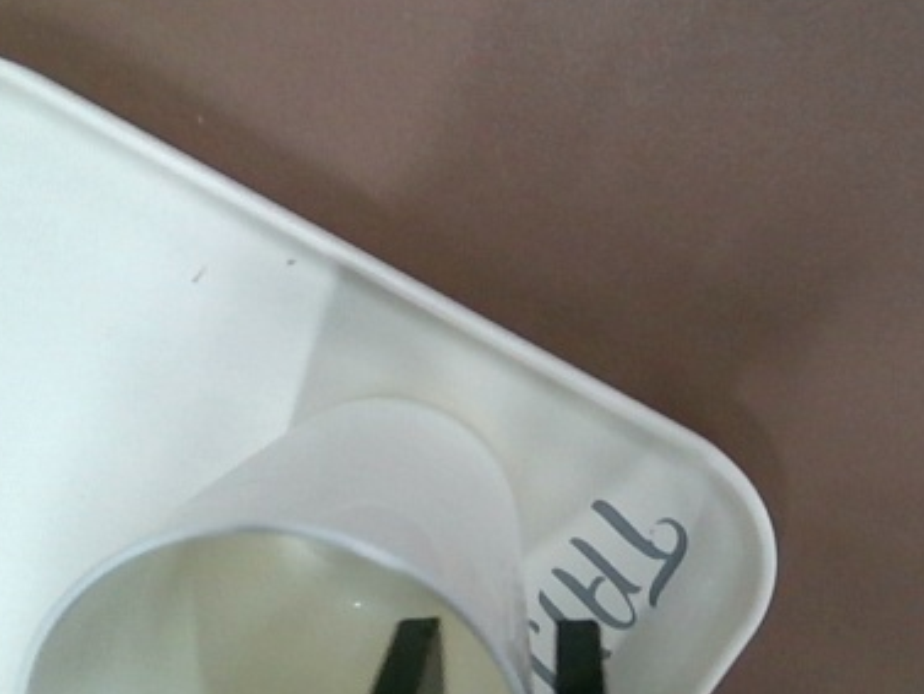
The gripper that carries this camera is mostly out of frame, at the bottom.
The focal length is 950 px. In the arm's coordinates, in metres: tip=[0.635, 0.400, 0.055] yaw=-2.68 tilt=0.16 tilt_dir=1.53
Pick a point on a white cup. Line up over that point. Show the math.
White cup: at (238, 626)
Spot straight below the gripper: (510, 596)
Offset right in the image ≈ -0.055 m
Offset up in the image ≈ -0.007 m
Image right, in the arm's axes = (cos(yaw), sin(yaw)) = (cos(-2.68), sin(-2.68)) = (-0.895, -0.445)
Image up, in the arm's axes = (-sin(yaw), cos(yaw)) = (0.445, -0.895)
Move = offset right × image right + offset up × image up = -0.055 × (-0.895, -0.445) + (-0.007) × (0.445, -0.895) = (0.046, 0.031) m
Goal = tip + move = (0.635, 0.400) + (0.046, 0.031) = (0.681, 0.431) m
Distance to move = √(0.046² + 0.031²) = 0.055 m
Already lined up (within 0.02 m)? 0.055 ≥ 0.02, so no
